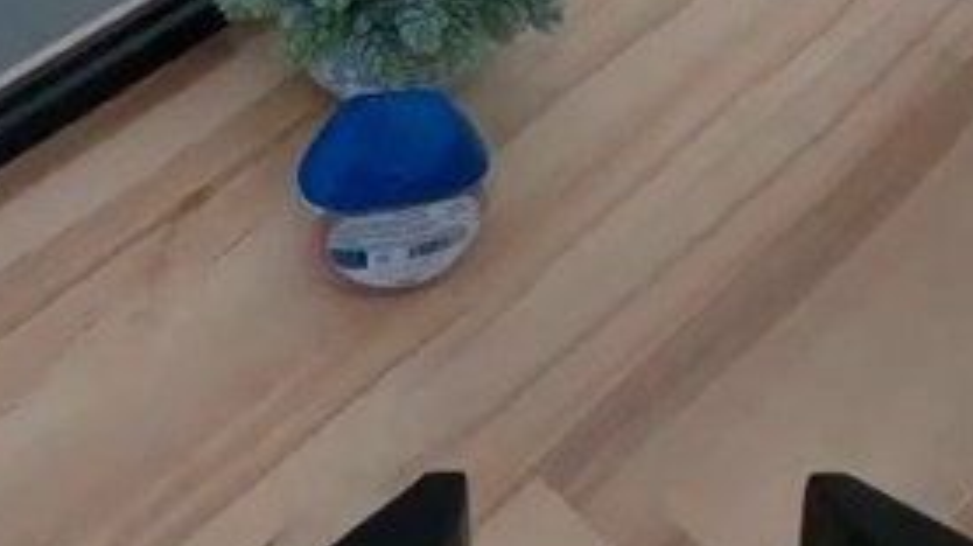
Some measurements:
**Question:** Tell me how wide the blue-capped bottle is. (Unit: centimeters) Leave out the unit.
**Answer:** 7

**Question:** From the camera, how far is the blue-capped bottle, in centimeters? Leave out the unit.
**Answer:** 40

